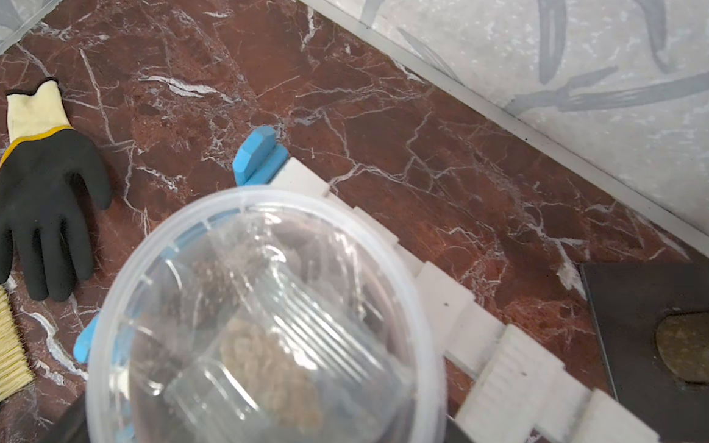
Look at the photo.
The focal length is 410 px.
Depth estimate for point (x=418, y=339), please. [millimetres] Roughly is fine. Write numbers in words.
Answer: eighty-six millimetres
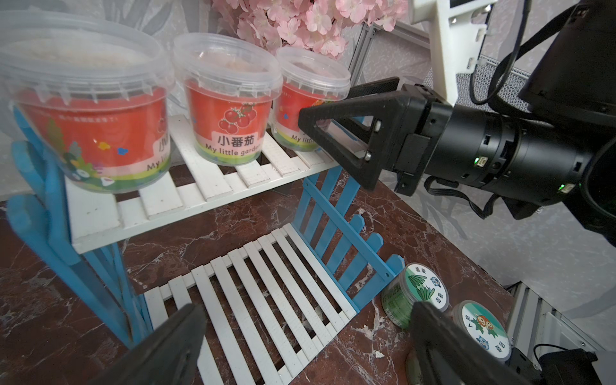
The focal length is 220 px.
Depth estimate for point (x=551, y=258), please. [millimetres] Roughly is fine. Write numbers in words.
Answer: five hundred thirteen millimetres
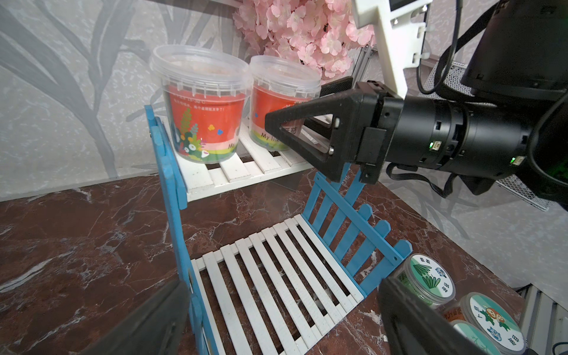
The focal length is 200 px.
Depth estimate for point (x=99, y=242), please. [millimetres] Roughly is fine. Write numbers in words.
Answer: three hundred seventy millimetres
